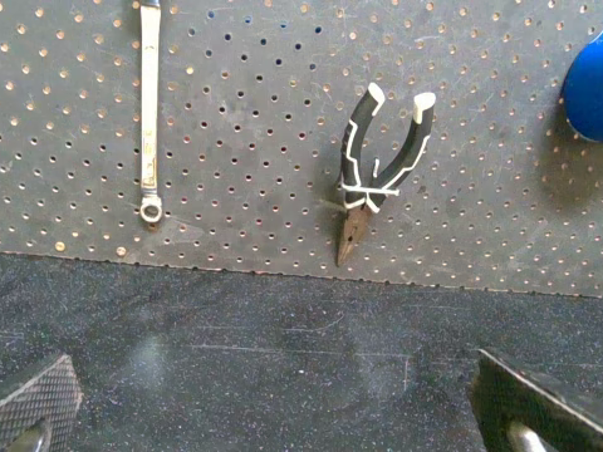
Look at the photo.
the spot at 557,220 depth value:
15.4 in
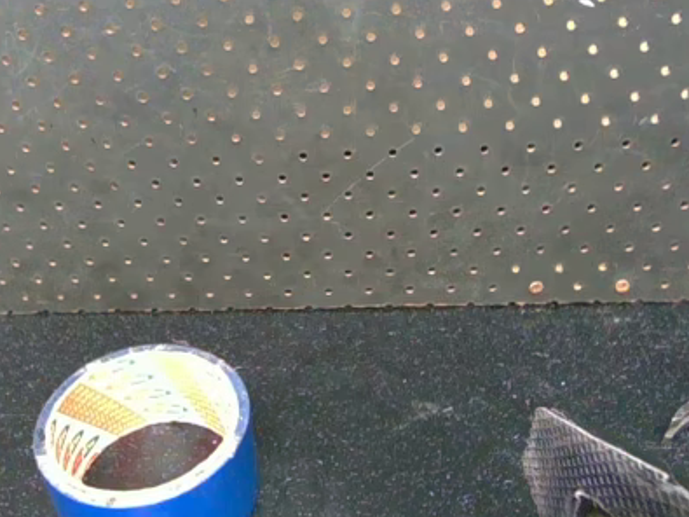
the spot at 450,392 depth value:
12.5 in
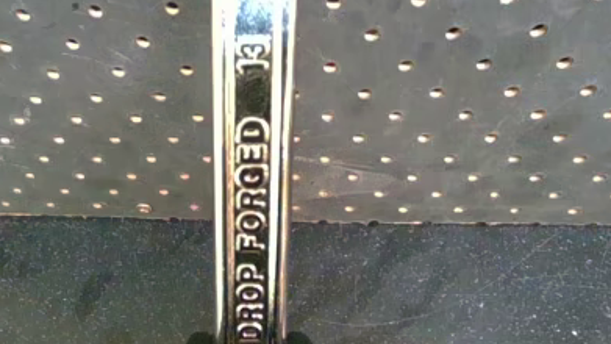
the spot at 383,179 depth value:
9.2 in
